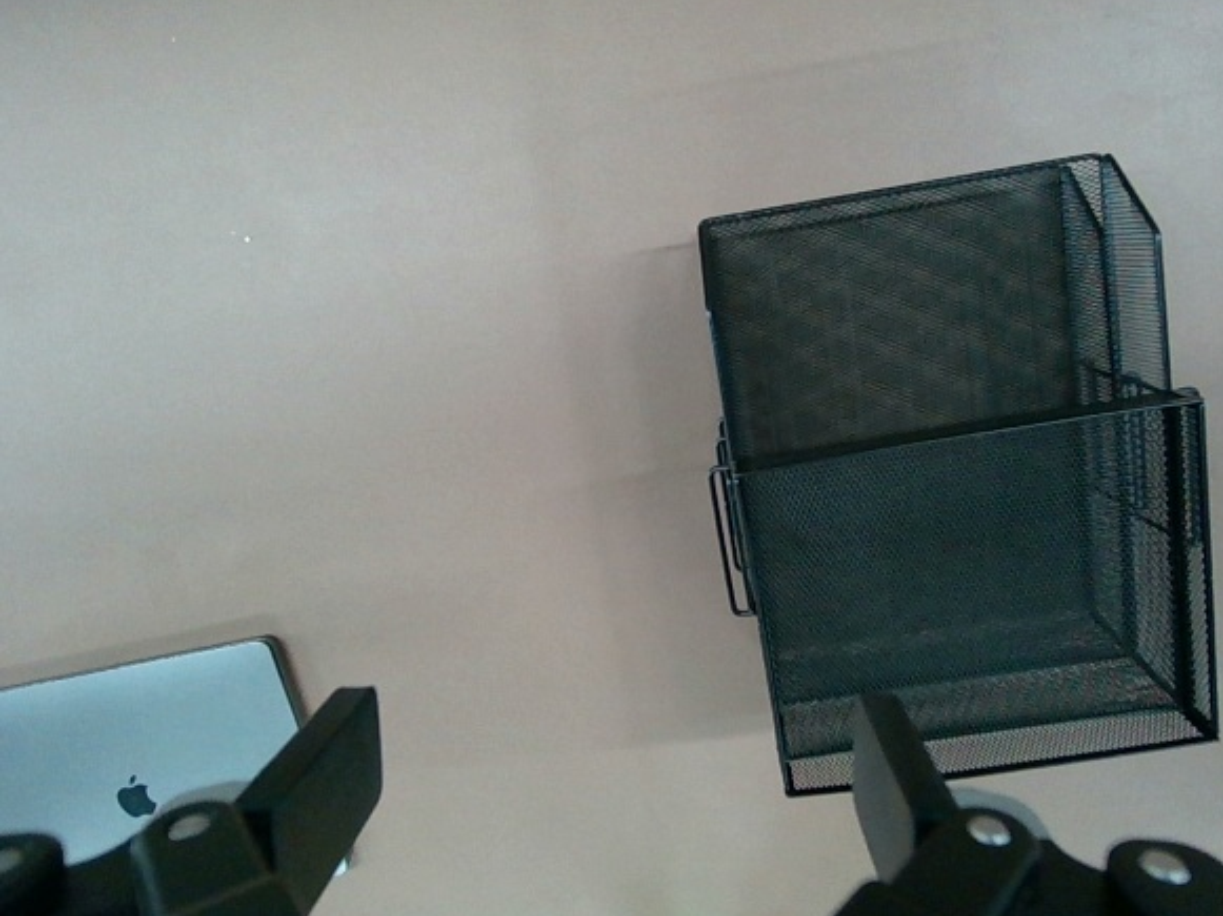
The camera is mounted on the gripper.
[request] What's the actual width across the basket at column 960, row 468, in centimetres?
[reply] 26.0 centimetres
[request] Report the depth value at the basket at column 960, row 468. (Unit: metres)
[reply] 0.581 metres
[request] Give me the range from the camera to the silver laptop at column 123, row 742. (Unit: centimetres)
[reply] 63.8 centimetres
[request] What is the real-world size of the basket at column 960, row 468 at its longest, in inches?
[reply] 14.6 inches
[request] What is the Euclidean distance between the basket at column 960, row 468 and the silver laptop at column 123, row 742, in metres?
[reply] 0.681 metres
